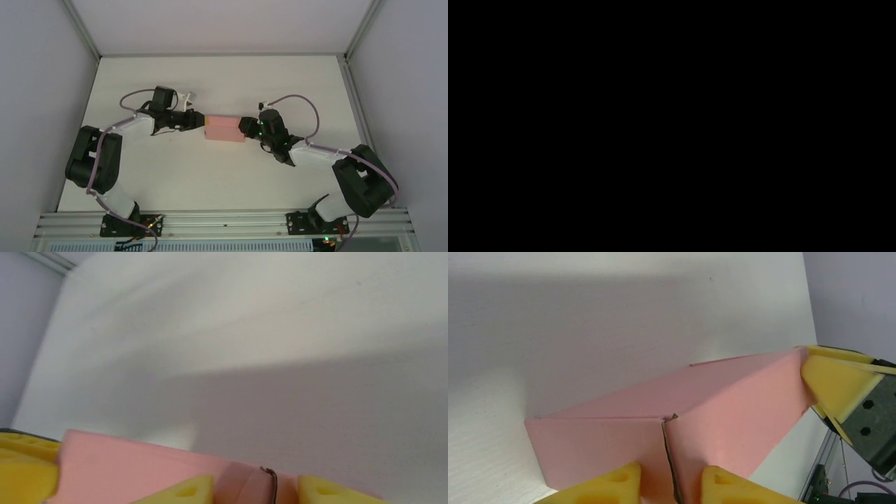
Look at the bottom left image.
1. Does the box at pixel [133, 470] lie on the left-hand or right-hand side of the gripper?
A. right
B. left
B. left
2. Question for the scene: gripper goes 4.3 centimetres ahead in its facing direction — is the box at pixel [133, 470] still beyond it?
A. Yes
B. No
B. No
